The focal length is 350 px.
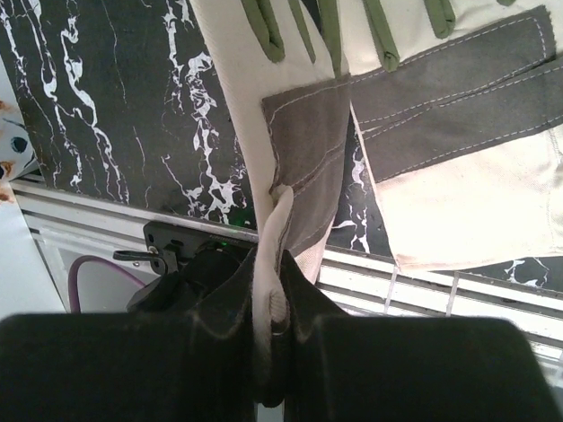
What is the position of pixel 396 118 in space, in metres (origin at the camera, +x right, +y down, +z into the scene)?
(0.080, -0.064, 0.246)

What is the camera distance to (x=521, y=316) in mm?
290

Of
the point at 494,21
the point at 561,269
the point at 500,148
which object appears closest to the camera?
the point at 494,21

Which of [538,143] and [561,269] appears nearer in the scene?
[538,143]

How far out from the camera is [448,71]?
22.3cm

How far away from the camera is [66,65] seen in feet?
1.09

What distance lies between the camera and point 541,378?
3.1cm

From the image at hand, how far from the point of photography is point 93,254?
457mm

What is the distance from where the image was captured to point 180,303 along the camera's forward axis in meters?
0.25

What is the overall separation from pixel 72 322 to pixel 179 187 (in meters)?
0.33

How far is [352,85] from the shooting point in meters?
0.24

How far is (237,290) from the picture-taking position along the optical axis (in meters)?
0.10

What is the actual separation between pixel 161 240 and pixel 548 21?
36.3 cm

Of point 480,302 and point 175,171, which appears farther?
point 175,171

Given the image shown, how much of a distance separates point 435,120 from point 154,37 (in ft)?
0.75

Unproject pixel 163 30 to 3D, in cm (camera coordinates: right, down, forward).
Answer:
(-9.6, -14.7, 28.2)

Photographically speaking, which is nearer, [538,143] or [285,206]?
[285,206]

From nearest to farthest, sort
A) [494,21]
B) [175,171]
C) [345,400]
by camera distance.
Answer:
[345,400] → [494,21] → [175,171]

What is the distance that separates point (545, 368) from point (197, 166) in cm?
35.4

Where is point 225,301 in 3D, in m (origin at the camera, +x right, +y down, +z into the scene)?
(-0.014, 0.023, 0.088)

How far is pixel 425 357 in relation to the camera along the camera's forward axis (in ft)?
0.10

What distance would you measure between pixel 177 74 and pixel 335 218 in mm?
183

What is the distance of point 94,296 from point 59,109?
0.28 metres
